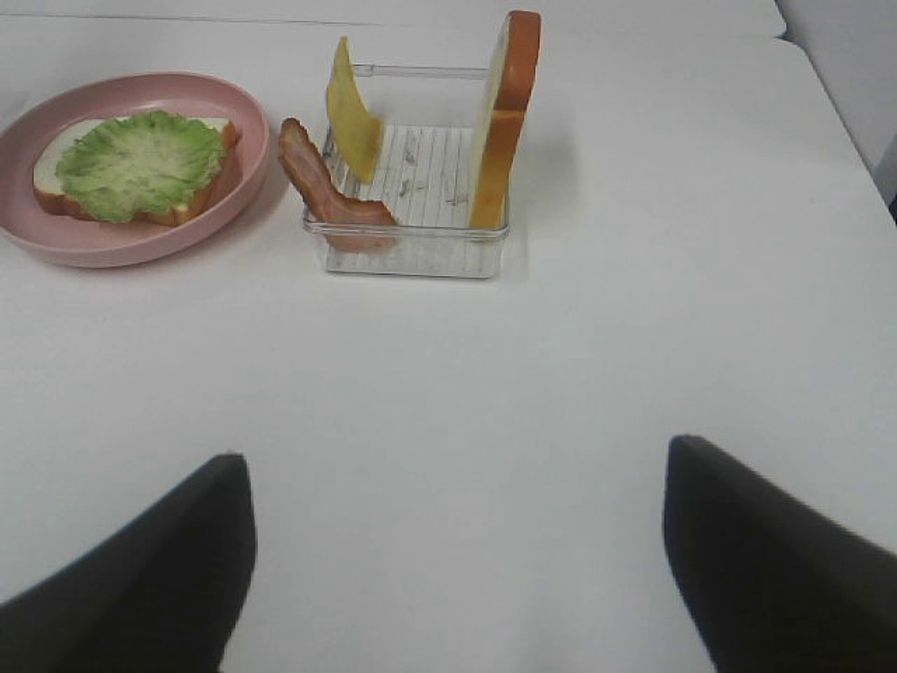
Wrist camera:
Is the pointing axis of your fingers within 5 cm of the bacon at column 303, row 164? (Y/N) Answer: N
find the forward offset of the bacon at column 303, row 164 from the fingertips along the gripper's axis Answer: approximately 342 mm
